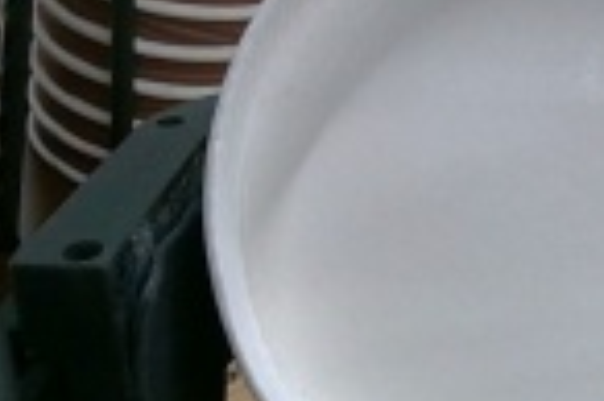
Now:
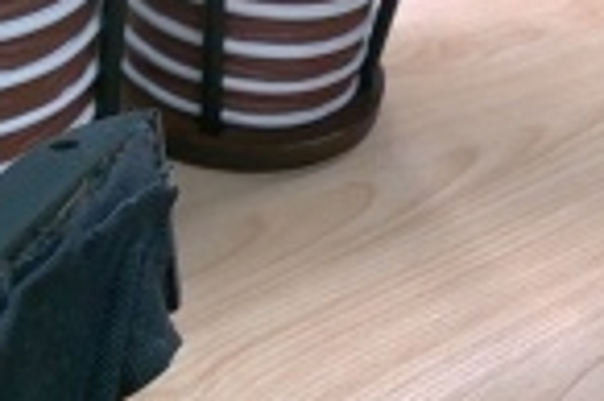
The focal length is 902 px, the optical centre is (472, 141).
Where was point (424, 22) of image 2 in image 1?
hidden
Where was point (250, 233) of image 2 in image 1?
hidden
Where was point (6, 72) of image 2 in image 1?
out of view
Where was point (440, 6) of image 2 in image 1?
hidden
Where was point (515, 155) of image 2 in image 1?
hidden
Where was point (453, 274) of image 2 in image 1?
hidden
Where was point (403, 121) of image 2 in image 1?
hidden
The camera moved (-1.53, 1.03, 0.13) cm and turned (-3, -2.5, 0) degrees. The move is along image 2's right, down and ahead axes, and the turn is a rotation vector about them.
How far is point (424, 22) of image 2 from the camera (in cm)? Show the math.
In image 1: hidden, so can't triangulate
Depth by eye ≈ 41.0 cm
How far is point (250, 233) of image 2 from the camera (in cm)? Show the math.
In image 1: hidden, so can't triangulate
Depth by eye ≈ 27.7 cm
